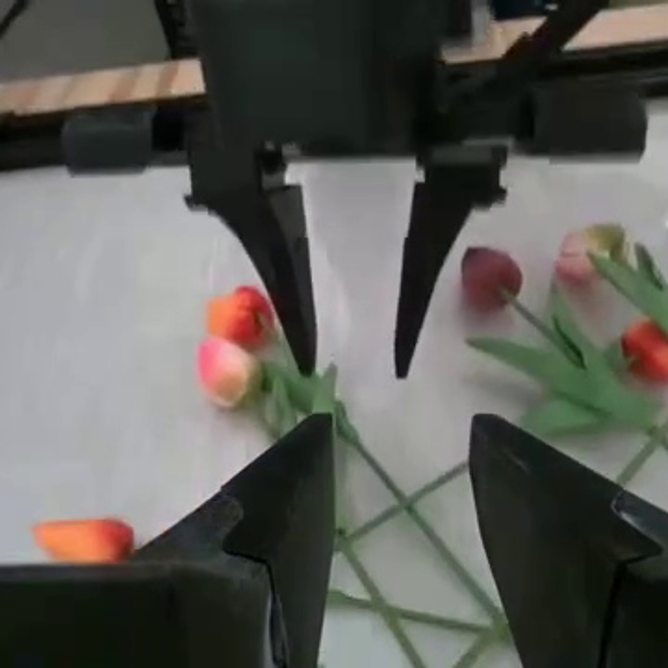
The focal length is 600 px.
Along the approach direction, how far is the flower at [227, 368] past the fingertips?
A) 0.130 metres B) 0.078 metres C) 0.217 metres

C

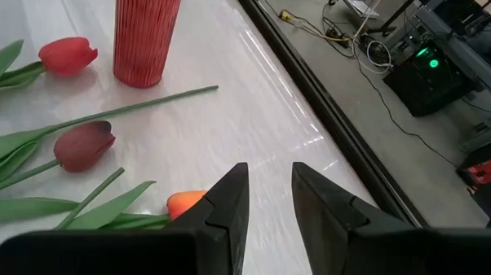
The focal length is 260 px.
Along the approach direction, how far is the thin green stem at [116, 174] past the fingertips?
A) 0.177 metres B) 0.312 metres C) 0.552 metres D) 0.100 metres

D

